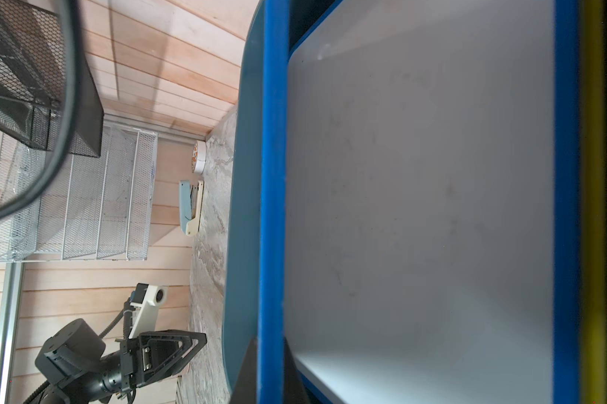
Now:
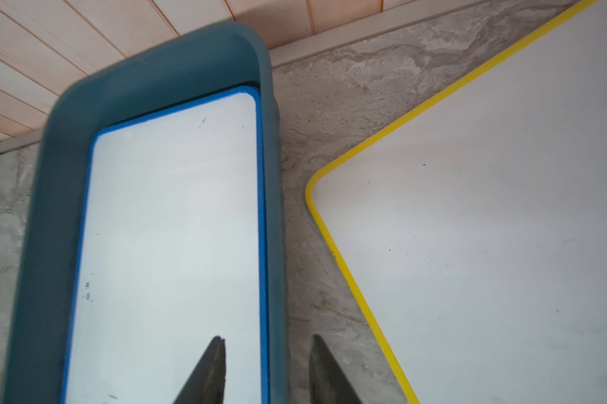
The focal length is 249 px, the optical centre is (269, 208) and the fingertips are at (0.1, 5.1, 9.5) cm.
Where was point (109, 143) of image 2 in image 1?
[300, 65]
